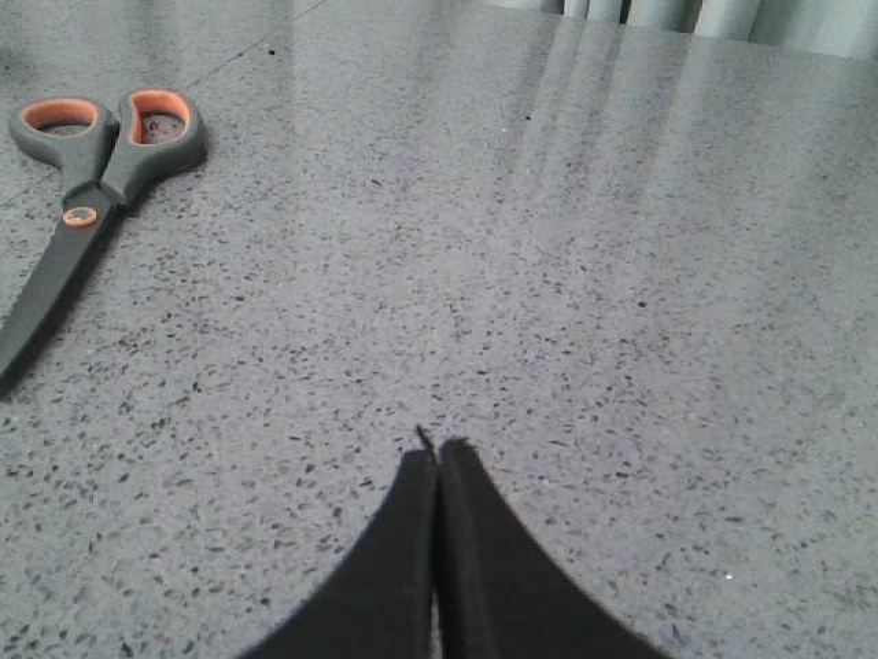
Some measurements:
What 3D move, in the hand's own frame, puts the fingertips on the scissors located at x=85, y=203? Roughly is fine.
Left 13 cm, then up 2 cm, then forward 15 cm.
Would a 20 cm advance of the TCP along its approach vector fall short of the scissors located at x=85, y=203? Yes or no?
No.
